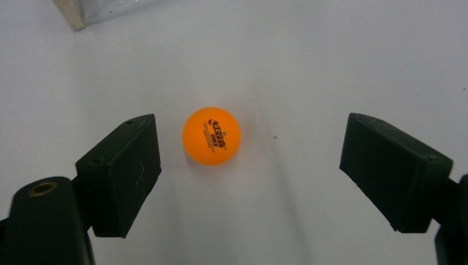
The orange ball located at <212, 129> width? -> 3.8 centimetres, roughly.
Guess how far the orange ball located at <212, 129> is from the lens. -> Depth: 14.8 centimetres.
